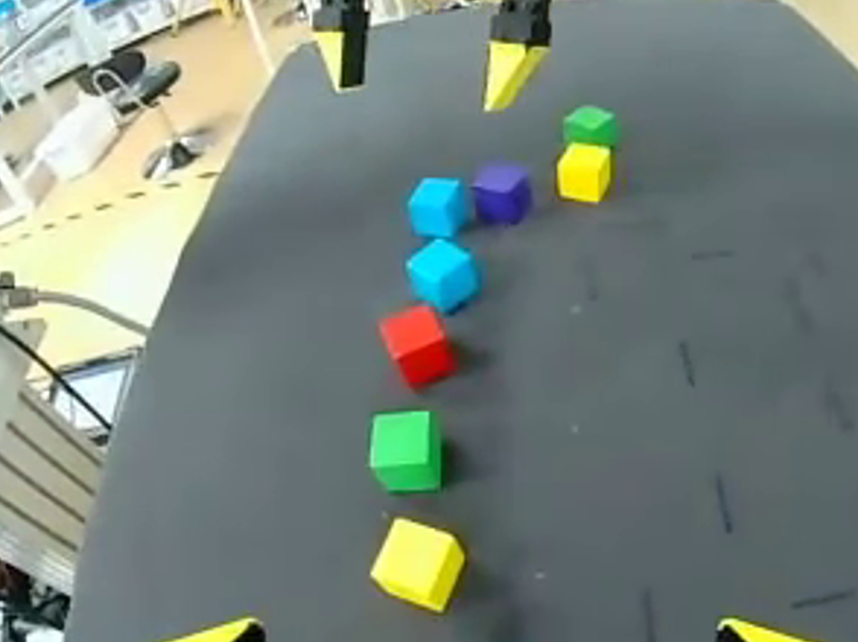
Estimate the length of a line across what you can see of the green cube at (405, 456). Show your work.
Actual size ≈ 4.0 cm
Opposite edges: (405, 412), (405, 491)
Size in pixels = 491 - 412 = 79 px
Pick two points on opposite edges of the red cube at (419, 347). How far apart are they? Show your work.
Actual size ≈ 4.2 cm
Opposite edges: (403, 314), (435, 379)
Size in pixels = √((435 - 403)² + (379 - 314)²) = 72 px
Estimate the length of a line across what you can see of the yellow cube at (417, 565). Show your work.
Actual size ≈ 3.4 cm
Opposite edges: (404, 600), (432, 530)
Size in pixels = √((432 - 404)² + (600 - 530)²) = 75 px
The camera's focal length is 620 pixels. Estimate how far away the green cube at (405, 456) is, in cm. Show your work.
Distance from the camera = focal length · actual size / size in pixels = 620 · 4.0 / 79 = 31.4 cm
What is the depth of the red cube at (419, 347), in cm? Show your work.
Distance from the camera = focal length · actual size / size in pixels = 620 · 4.2 / 72 = 36.2 cm
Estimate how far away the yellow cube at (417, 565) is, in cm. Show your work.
Distance from the camera = focal length · actual size / size in pixels = 620 · 3.4 / 75 = 28.1 cm
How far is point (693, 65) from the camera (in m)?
0.54
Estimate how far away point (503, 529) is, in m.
0.30
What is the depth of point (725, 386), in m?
0.33
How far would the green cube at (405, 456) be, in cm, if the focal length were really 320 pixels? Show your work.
Distance from the camera = focal length · actual size / size in pixels = 320 · 4.0 / 79 = 16.2 cm
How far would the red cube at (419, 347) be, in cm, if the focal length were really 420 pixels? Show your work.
Distance from the camera = focal length · actual size / size in pixels = 420 · 4.2 / 72 = 24.5 cm
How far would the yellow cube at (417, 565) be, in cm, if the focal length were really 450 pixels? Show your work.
Distance from the camera = focal length · actual size / size in pixels = 450 · 3.4 / 75 = 20.4 cm
